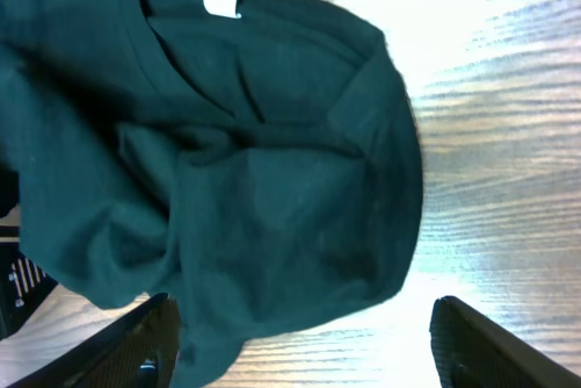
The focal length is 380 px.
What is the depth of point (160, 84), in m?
0.267
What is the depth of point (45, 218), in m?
0.221
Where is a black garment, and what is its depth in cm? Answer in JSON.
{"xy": [203, 134], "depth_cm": 25.2}
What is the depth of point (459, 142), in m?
0.223
